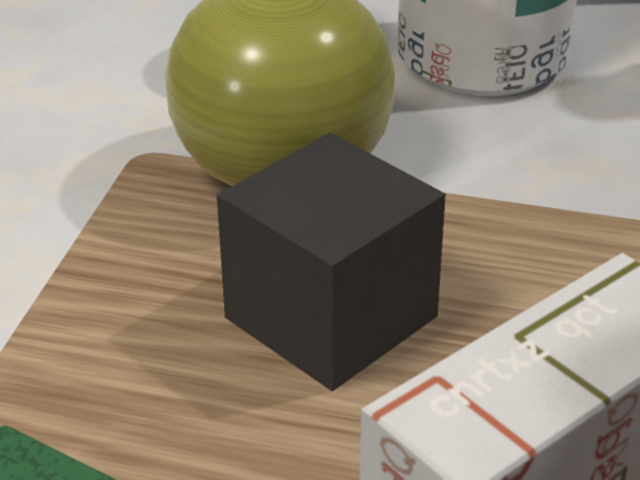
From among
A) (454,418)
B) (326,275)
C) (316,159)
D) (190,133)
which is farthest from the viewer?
(190,133)

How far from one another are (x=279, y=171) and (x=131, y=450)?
3.60 inches

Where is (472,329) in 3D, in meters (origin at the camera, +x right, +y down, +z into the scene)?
(0.047, 0.027, 0.391)

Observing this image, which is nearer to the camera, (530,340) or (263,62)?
(530,340)

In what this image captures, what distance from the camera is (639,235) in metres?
0.428

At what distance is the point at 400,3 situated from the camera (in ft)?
1.652

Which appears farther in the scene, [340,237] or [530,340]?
[340,237]

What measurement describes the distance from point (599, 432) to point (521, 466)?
23mm

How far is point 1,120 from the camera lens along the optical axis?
49.0cm

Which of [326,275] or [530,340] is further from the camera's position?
[326,275]

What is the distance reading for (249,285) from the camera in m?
0.376

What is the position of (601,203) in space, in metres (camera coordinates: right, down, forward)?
(0.098, -0.013, 0.444)

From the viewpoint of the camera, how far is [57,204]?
44.6cm

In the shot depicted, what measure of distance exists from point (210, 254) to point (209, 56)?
2.56 inches

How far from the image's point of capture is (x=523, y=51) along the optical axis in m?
0.485

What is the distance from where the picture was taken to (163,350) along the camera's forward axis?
384 millimetres

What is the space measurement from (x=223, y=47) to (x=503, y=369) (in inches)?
7.49

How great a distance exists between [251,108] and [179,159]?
2.86 inches

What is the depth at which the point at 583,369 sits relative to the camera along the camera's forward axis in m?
0.247

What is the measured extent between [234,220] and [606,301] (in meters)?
0.134

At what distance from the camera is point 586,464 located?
0.247m

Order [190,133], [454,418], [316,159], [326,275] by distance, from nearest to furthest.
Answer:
1. [454,418]
2. [326,275]
3. [316,159]
4. [190,133]

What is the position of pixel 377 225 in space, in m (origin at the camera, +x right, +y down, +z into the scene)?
(0.016, -0.004, 0.355)
